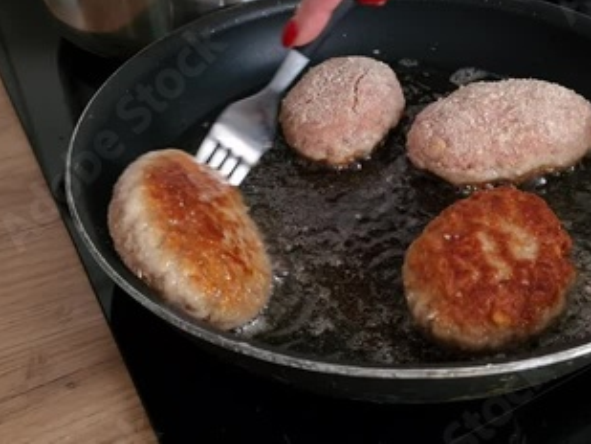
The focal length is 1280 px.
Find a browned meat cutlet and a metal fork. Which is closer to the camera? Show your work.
Browned meat cutlet: pixel (190, 238), depth: about 53.1 cm
Metal fork: pixel (257, 113), depth: about 63.9 cm
Comparison: 53.1 < 63.9
Closer: browned meat cutlet
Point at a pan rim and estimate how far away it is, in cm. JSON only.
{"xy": [433, 368], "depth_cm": 46.3}
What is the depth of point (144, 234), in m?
0.525
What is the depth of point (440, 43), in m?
0.695
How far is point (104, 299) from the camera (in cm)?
54.5
